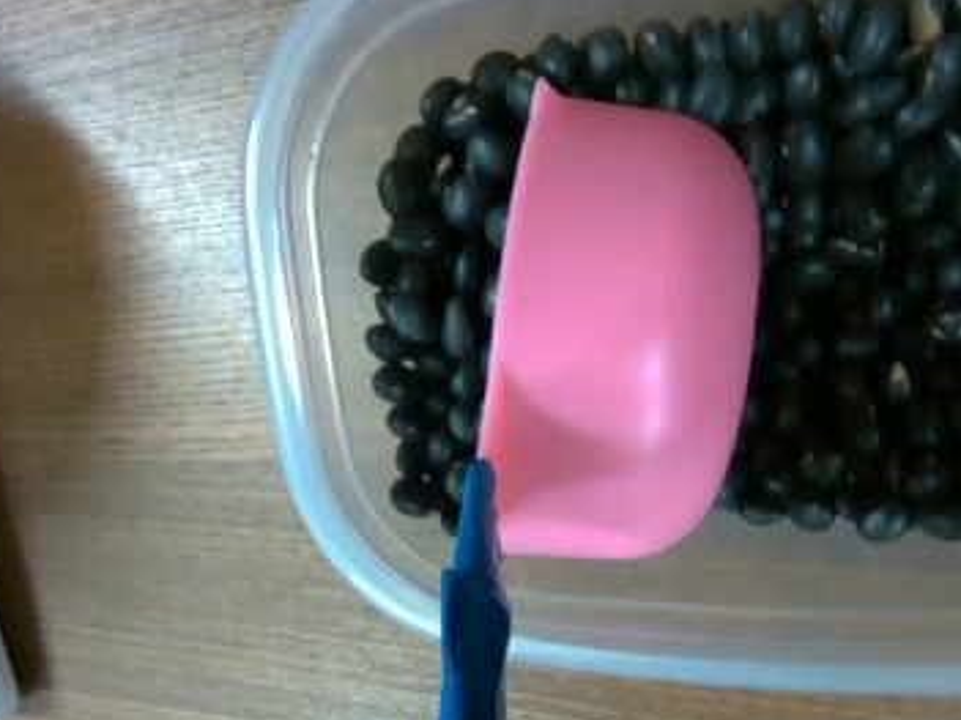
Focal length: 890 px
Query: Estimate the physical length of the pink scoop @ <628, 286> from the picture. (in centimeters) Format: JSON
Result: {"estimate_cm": 7.0}
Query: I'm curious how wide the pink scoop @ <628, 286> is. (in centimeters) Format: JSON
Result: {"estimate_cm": 4.1}
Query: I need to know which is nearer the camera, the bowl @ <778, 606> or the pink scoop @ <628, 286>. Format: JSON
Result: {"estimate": "pink scoop"}
